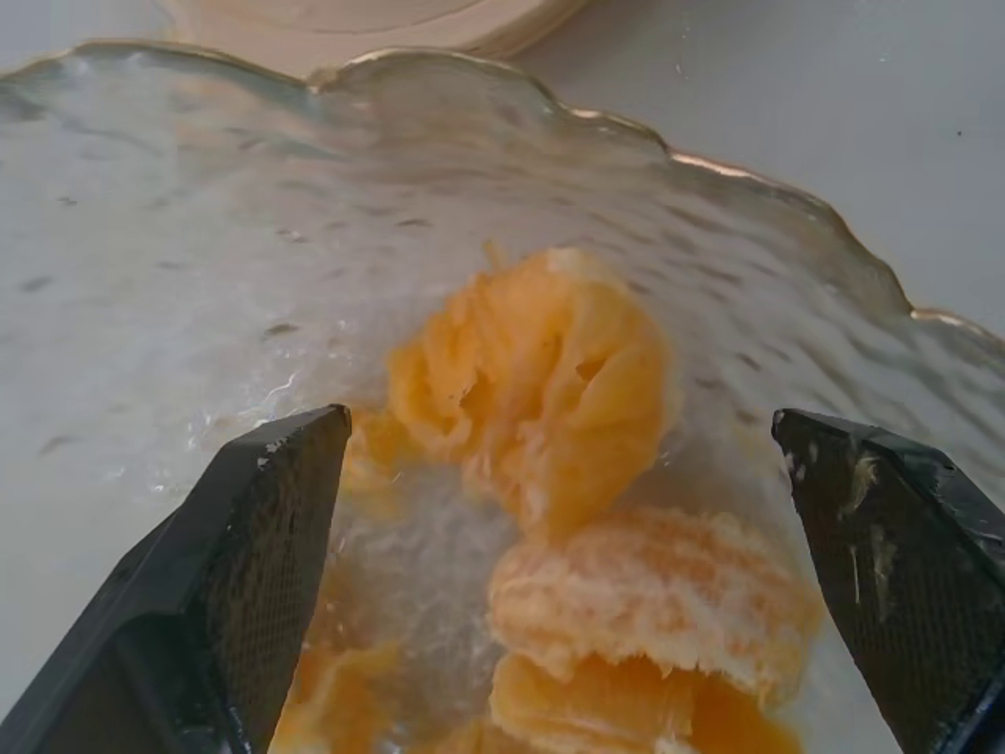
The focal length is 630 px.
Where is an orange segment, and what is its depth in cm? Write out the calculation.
Location: (531, 384)
Edges: (454, 295), (632, 479)
Size in pixels = √((632 - 454)² + (479 - 295)²) = 256 px
Physical size ≈ 4.8 cm
Depth = focal length × physical size / size in pixels = 630 × 4.8 / 256 = 11.8 cm
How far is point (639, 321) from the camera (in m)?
0.101
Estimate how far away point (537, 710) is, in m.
0.106
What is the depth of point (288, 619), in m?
0.077
